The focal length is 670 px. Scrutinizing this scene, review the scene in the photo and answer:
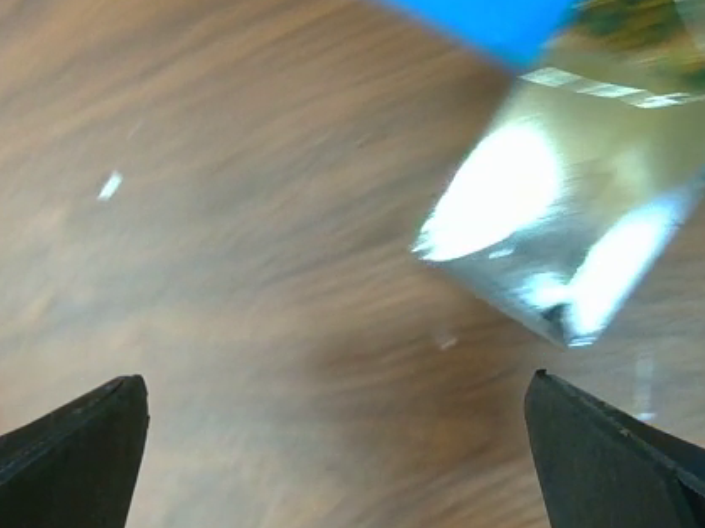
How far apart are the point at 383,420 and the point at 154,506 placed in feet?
0.282

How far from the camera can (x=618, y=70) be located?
5.90 inches

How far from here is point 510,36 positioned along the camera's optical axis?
0.194 meters

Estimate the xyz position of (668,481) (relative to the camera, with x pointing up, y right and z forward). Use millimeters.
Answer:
(-28, 41, 85)

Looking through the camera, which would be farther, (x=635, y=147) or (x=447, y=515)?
(x=447, y=515)

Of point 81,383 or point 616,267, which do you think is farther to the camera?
point 81,383

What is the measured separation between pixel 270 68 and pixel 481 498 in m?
0.152

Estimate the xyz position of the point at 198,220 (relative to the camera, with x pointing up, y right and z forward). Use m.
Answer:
(0.014, -0.050, 0.217)

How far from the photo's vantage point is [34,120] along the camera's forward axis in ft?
0.730

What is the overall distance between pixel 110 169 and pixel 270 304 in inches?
2.74

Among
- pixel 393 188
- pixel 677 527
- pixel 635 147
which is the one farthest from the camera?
pixel 393 188

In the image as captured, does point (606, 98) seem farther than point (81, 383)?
No

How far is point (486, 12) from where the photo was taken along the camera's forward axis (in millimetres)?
194

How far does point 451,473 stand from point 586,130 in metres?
0.115

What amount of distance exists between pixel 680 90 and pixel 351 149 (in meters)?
0.095

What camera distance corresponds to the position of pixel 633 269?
0.491 ft

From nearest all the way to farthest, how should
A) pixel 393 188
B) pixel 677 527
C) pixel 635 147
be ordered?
1. pixel 677 527
2. pixel 635 147
3. pixel 393 188

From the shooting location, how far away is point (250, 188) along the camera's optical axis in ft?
0.703

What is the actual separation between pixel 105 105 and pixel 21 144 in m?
0.033

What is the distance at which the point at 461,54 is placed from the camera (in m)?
0.205

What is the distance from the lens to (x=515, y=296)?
6.14 inches

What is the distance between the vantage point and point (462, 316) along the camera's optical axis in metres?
0.208

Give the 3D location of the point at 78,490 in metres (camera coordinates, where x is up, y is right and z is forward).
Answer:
(-0.038, -0.047, 0.109)
